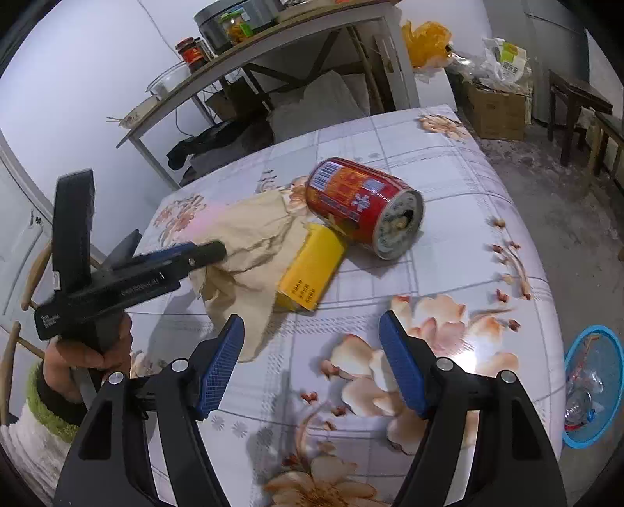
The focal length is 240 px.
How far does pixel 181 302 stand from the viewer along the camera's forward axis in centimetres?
27.2

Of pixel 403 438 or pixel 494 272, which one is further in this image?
pixel 494 272

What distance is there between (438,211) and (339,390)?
17.8cm

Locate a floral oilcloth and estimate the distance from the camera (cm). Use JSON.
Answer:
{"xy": [448, 164], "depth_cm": 23.0}

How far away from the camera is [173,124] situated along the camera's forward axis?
1.142 metres

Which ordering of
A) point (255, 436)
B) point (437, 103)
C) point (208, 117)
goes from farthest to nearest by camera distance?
point (208, 117) > point (437, 103) > point (255, 436)

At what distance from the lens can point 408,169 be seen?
9.93 inches

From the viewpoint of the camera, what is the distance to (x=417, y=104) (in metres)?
0.520

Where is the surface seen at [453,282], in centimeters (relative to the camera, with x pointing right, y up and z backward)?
(11.0, -1.9, -15.8)

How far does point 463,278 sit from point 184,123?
1630 millimetres

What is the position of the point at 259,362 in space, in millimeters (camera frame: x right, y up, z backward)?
(-42, -87, -185)

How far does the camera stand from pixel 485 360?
0.115 m

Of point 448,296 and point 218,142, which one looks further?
point 218,142

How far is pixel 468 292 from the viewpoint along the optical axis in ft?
0.486

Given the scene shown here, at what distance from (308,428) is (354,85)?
1279 millimetres

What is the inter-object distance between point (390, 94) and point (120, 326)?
5.033 ft

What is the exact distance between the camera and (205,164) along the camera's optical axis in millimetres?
972

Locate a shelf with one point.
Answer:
[272,42]

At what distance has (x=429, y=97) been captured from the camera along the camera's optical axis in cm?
102.2
